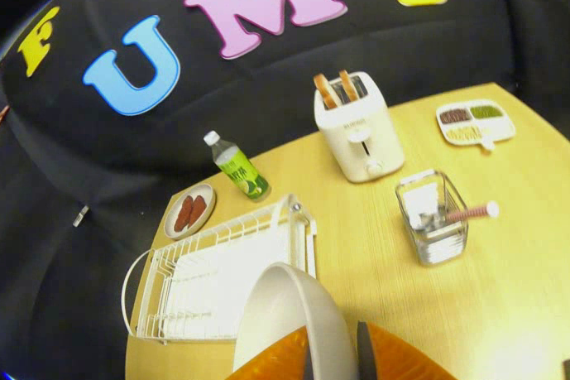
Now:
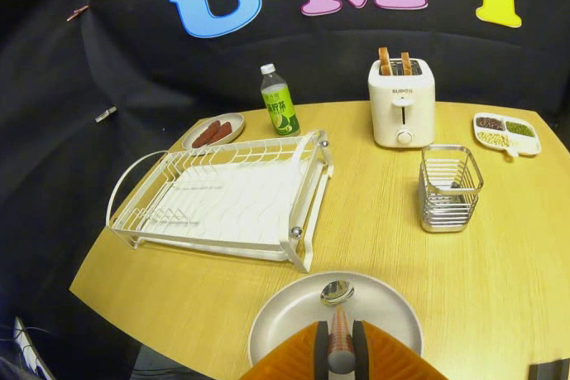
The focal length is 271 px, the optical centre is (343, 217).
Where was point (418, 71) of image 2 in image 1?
[363, 91]
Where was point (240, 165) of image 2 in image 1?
[226, 245]
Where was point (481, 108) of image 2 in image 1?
[440, 100]
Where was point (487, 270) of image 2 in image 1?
[499, 288]
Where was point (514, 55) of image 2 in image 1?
[450, 31]
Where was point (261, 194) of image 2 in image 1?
[256, 266]
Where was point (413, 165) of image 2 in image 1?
[392, 195]
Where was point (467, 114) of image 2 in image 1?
[429, 112]
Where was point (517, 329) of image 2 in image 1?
[543, 336]
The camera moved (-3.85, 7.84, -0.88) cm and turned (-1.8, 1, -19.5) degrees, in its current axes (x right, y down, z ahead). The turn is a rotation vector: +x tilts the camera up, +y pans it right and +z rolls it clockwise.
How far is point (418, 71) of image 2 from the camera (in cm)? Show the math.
Match in image 1: (363, 91)
Lens distortion: too large to triangulate
Estimated depth ≈ 47.4 cm
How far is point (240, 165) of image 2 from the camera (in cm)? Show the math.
Match in image 1: (226, 245)
Lens distortion: too large to triangulate
Estimated depth ≈ 56.0 cm
